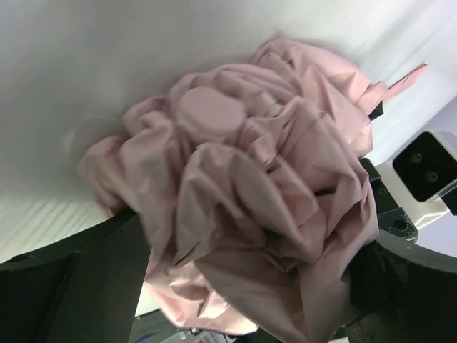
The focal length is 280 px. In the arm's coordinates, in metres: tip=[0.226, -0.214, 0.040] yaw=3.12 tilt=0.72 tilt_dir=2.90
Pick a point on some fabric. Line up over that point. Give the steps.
Fabric: at (238, 171)
Spot straight below the gripper: (192, 165)
Offset right in the picture ~ -0.004 m
Offset up in the picture ~ 0.052 m, after correcting for the viewing angle (in raw pixels, the point is below the landing spot)
Picture right, in the arm's axes = (cos(yaw), sin(yaw)) = (cos(3.12), sin(3.12)) = (-1.000, 0.022)
Picture up, in the arm's axes = (-sin(yaw), cos(yaw)) = (-0.022, -1.000)
Move = offset right * picture right + offset up * picture up = -0.004 * (-1.000, 0.022) + 0.052 * (-0.022, -1.000) = (0.003, -0.052) m
New position = tip + move = (0.226, -0.214) + (0.003, -0.052) = (0.229, -0.266) m
Distance to move = sqrt(0.003**2 + (-0.052)**2) = 0.052 m
Lined up before the move (within 0.02 m)? 0.052 >= 0.02, so no
